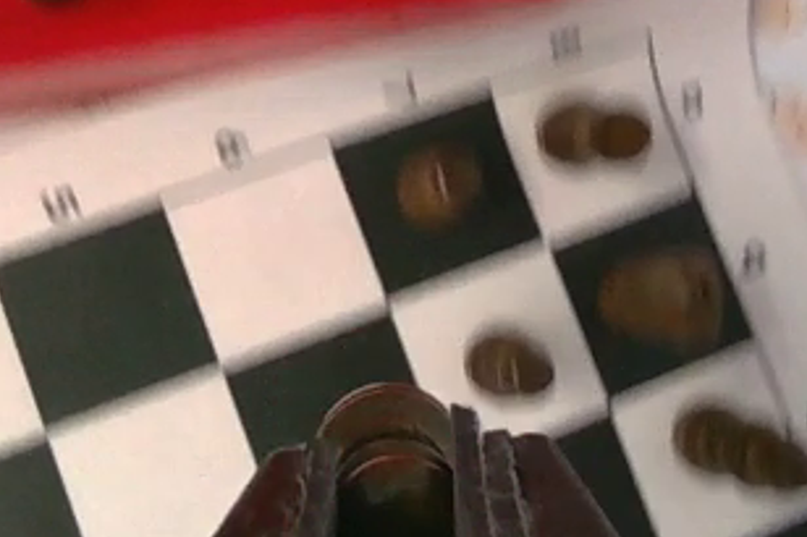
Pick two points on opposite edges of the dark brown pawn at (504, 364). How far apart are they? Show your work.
True size ≈ 1.8 cm
Edge pixels: (467, 364), (551, 364)
Apparent size = 551 − 467 = 84 px
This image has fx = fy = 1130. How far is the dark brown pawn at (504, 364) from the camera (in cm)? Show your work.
Distance = focal length × true size ÷ apparent size = 1130 × 1.8 ÷ 84 = 24.2 cm
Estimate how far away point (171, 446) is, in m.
0.228
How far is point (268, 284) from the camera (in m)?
0.236
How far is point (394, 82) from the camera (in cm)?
24.5
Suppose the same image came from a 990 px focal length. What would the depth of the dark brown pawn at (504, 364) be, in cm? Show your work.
Distance = focal length × true size ÷ apparent size = 990 × 1.8 ÷ 84 = 21.2 cm
